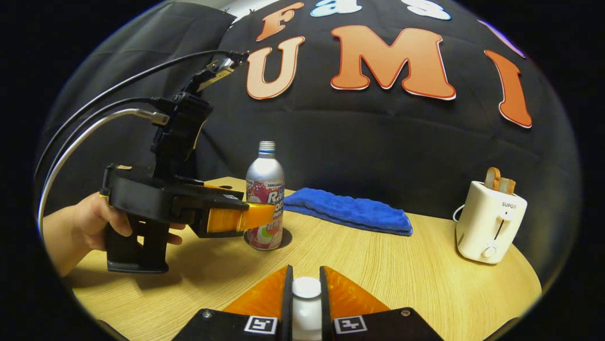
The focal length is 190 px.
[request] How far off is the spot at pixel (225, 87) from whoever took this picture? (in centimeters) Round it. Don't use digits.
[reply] eighty-two centimetres
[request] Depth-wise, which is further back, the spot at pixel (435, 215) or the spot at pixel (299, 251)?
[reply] the spot at pixel (435, 215)
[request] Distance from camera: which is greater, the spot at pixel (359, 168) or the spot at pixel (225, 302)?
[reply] the spot at pixel (359, 168)
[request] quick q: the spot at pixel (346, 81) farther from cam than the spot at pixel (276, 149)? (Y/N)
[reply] N
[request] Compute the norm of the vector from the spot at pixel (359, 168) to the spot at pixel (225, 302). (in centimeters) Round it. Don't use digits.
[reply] fifty-two centimetres
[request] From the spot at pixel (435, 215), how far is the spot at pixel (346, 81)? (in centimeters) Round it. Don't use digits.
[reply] fifty-six centimetres
